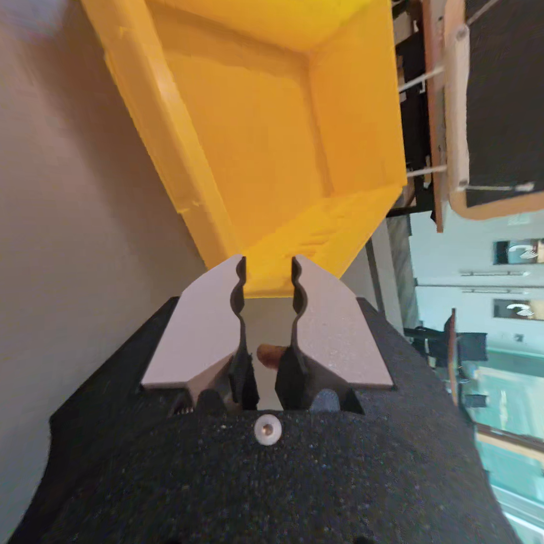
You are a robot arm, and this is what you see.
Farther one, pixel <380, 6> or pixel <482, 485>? pixel <380, 6>
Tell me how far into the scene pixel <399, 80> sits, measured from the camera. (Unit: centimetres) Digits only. 191
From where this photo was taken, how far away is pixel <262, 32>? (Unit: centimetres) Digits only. 22
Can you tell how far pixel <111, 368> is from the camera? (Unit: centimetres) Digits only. 7
